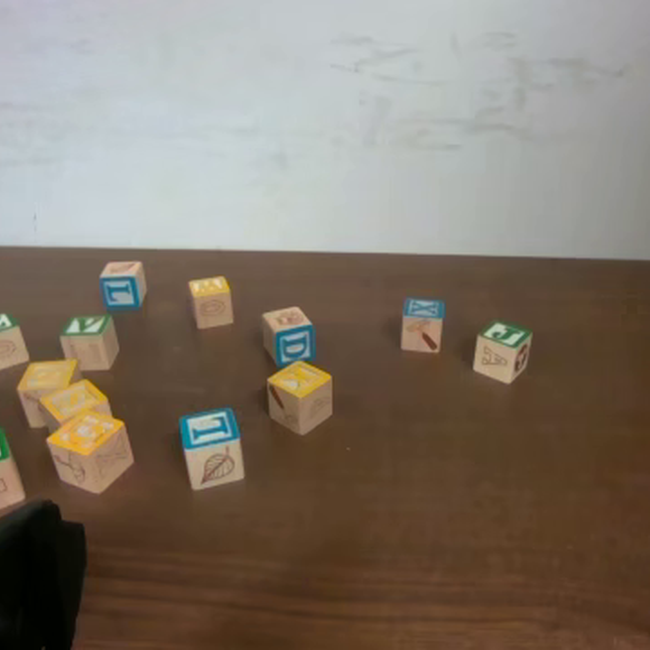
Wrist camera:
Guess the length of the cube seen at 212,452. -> about 4.2 cm
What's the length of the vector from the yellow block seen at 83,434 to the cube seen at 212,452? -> about 7.3 cm
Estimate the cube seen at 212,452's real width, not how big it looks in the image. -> about 2.9 cm
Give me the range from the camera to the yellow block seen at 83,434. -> about 32.6 cm
